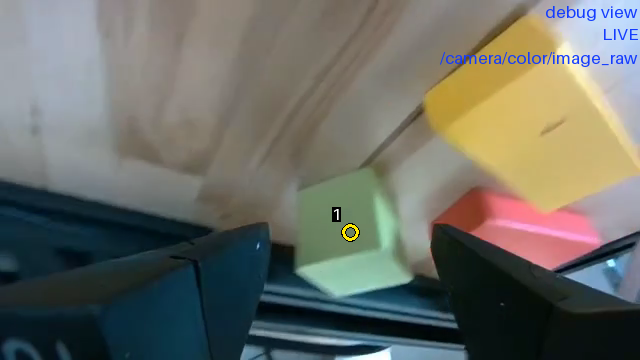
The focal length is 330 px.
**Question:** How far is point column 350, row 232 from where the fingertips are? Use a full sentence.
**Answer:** From the fingertips, the distance to point column 350, row 232 comes to 0.5 cm.

